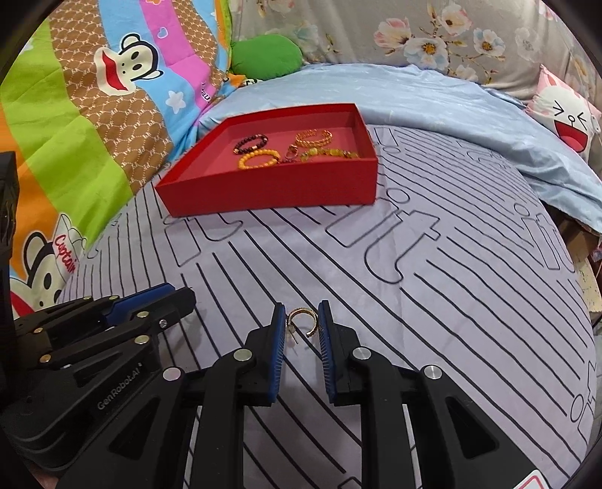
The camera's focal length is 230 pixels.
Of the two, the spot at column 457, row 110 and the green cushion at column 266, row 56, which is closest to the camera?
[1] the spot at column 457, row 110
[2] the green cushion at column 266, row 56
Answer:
1
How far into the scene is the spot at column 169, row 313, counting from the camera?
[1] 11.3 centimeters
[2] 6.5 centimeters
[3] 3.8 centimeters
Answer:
1
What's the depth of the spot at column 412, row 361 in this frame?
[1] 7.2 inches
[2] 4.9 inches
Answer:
2
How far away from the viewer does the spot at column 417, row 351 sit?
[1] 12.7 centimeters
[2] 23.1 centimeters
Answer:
1
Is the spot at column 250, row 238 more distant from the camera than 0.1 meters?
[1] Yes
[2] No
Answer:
1
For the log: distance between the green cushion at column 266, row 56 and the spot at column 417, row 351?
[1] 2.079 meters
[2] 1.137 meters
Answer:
2
